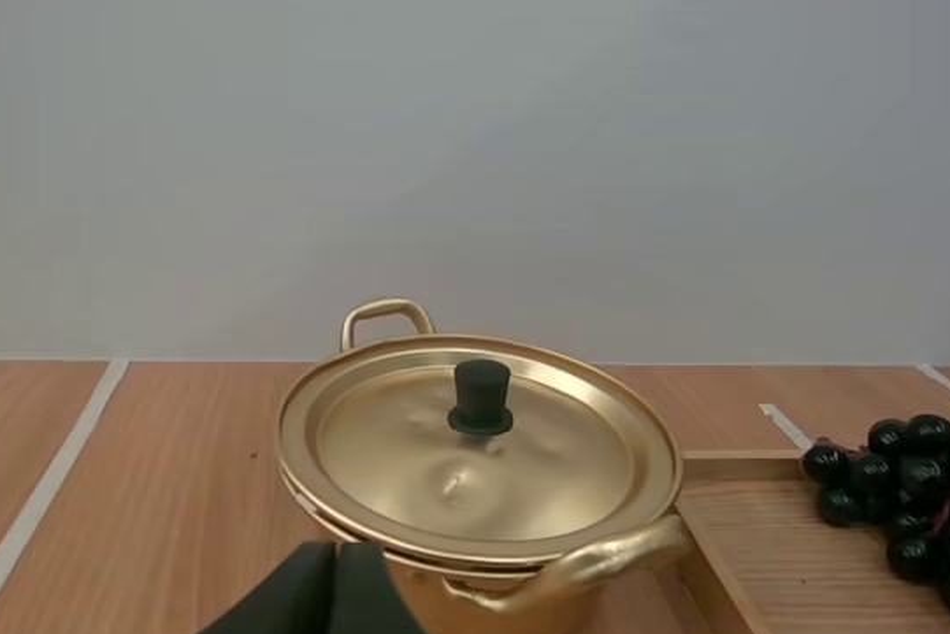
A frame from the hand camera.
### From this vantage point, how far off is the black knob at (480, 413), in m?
0.281 metres

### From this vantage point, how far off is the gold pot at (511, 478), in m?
0.262 metres

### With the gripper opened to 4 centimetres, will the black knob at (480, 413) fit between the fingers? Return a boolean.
true

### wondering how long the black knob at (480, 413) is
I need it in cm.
3.1 centimetres

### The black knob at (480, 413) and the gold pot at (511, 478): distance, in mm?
33 millimetres

